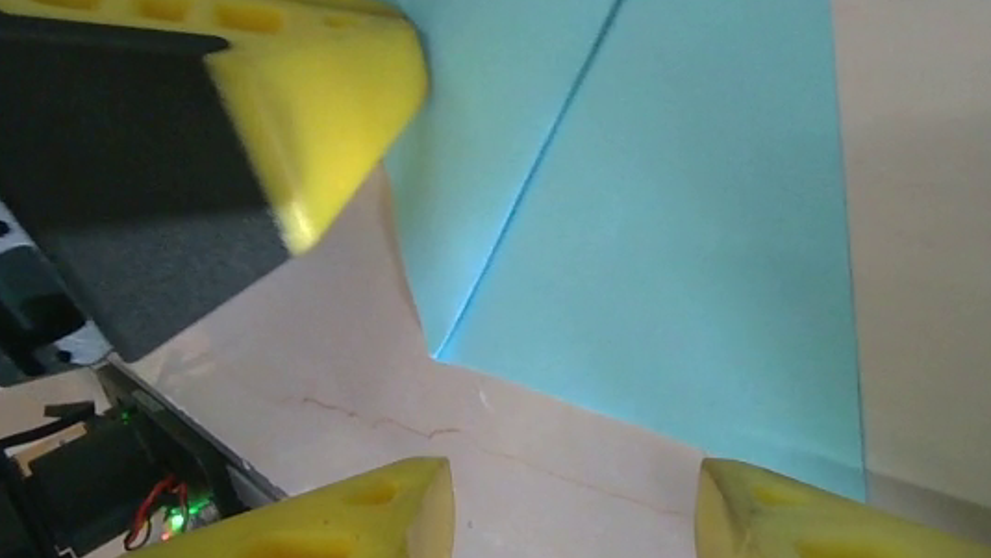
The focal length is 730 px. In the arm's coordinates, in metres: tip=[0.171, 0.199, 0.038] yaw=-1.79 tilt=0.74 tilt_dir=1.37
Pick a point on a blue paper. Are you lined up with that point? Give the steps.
Blue paper: pixel (665, 291)
Spot straight below the gripper: (703, 383)
Offset right in the picture ~ -0.008 m
Offset up in the picture ~ 0.013 m
Picture right, in the arm's axes = (cos(yaw), sin(yaw)) = (cos(-1.79), sin(-1.79)) = (-0.217, -0.976)
Picture up, in the arm's axes = (-sin(yaw), cos(yaw)) = (0.976, -0.217)
Move = offset right * picture right + offset up * picture up = -0.008 * (-0.217, -0.976) + 0.013 * (0.976, -0.217) = (0.014, 0.005) m
Goal = tip + move = (0.171, 0.199) + (0.014, 0.005) = (0.185, 0.204) m
Distance to move = sqrt(0.014**2 + 0.005**2) = 0.015 m
Lined up (within 0.02 m)? 0.015 < 0.02, so yes
